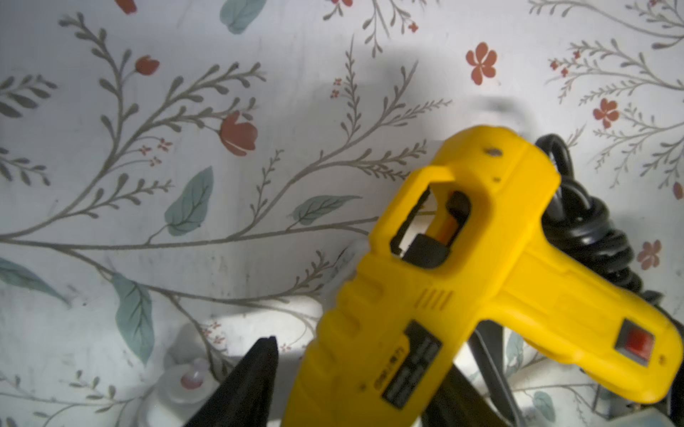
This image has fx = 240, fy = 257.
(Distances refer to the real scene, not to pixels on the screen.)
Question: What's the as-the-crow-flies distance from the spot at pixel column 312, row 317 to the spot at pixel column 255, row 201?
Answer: Around 5.8 cm.

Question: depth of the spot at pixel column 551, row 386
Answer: Around 13.6 cm.

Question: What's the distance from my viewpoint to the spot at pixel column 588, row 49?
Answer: Around 12.0 cm.

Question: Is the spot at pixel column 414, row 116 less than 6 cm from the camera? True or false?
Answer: False.

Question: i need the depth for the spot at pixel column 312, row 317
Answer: Around 11.6 cm.

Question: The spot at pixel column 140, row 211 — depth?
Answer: Around 10.2 cm.

